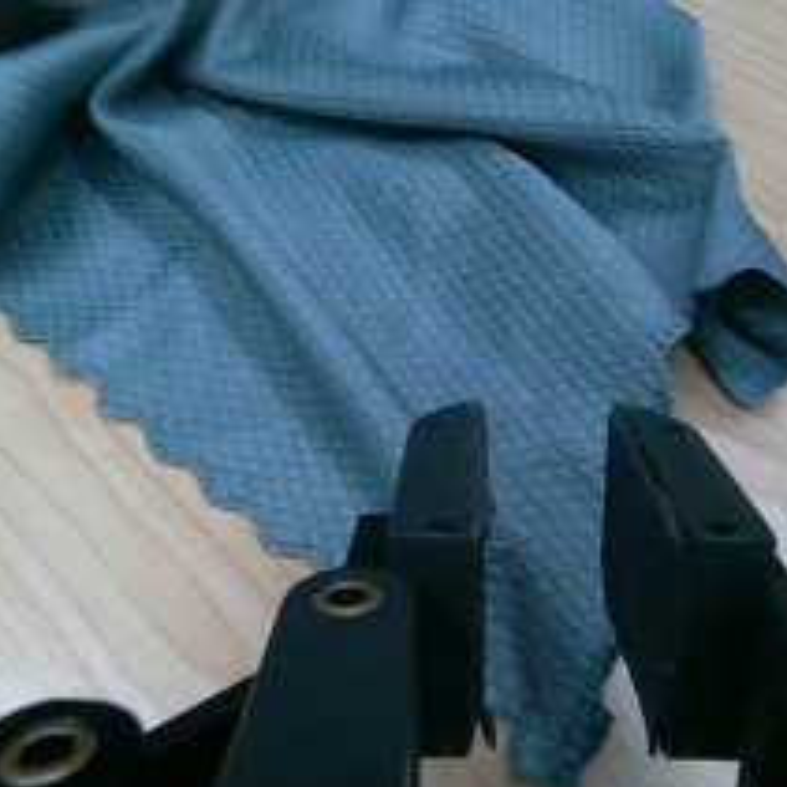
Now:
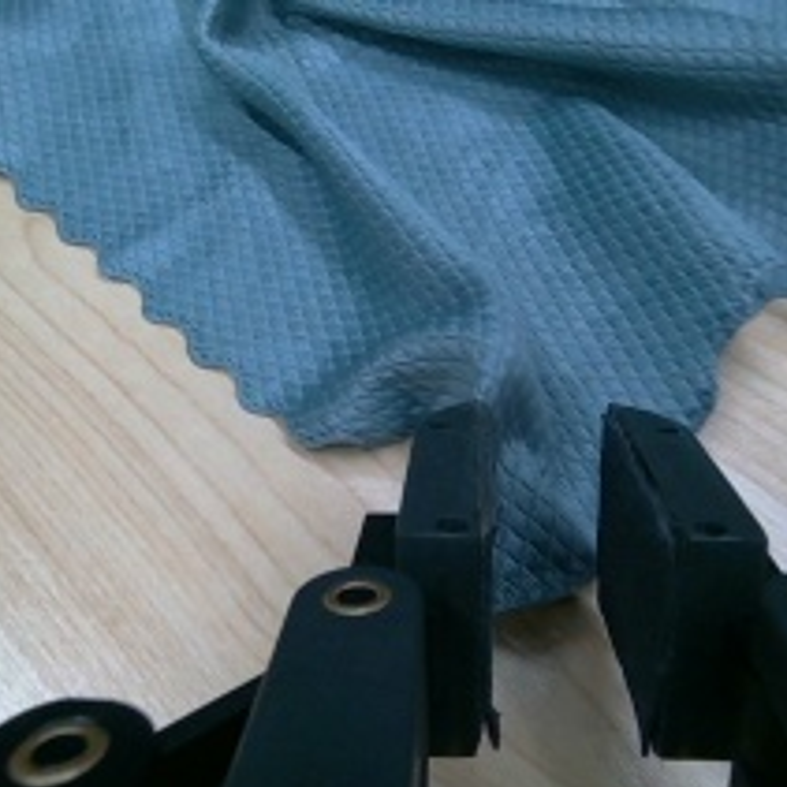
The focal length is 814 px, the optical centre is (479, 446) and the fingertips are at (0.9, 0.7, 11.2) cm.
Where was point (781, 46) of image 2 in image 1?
[638, 121]
